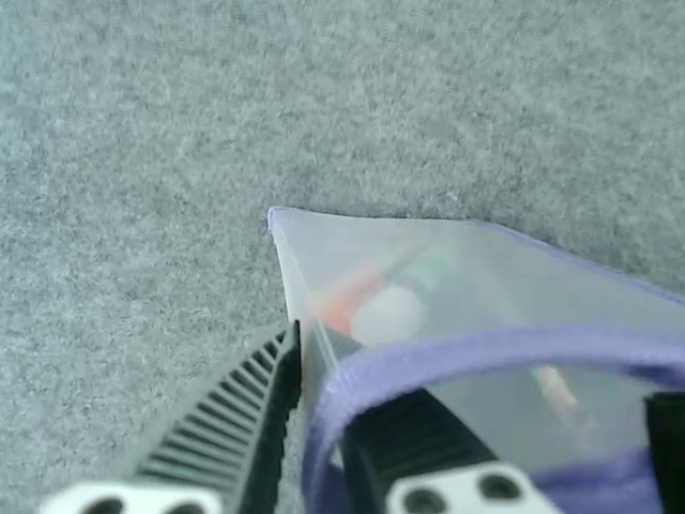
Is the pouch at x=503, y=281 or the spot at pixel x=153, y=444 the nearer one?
The spot at pixel x=153, y=444

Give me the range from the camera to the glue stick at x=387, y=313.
Around 10.2 inches

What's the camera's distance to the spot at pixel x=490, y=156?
Around 12.3 inches

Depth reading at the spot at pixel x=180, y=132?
Around 12.3 inches

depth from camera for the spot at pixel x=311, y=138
Around 12.3 inches

